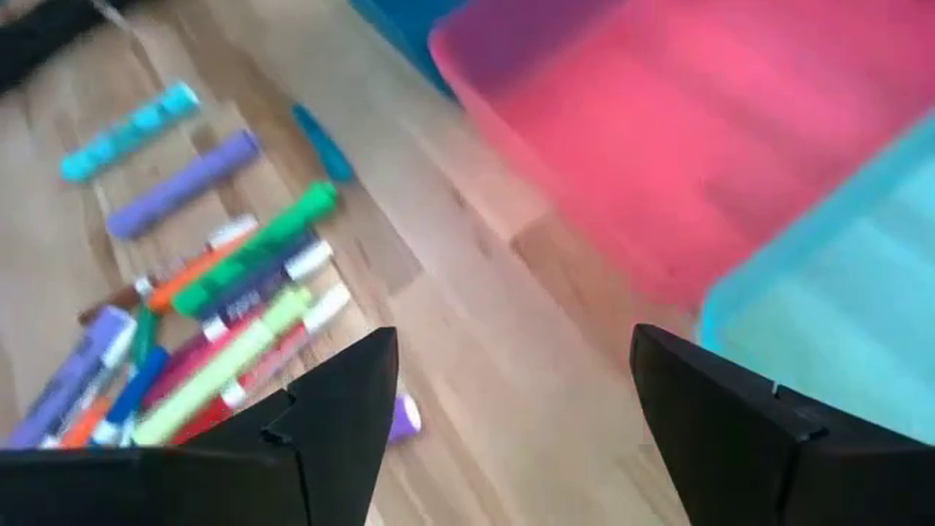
Operator: From the camera's own point of view, is the purple marker at (219, 162) toward its left or right?
A: left
B: right
Robot: A
Operator: For a loop over y counting up from 0 in top-left-origin pixel coordinates, which is reached first, the purple marker at (219, 162) or the yellow-green marker at (202, 386)?
A: the purple marker
B: the yellow-green marker
Robot: A
Operator: Suppose you stand behind the camera facing the same way. Which shoulder, left or right, is the pink tray at (687, 114) closer to?
A: right
B: left
Robot: A
Operator: With scissors working down from the picture's top, which of the yellow-green marker at (202, 386) or the purple marker at (219, 162) do they reach first?
A: the yellow-green marker
B: the purple marker
Robot: B
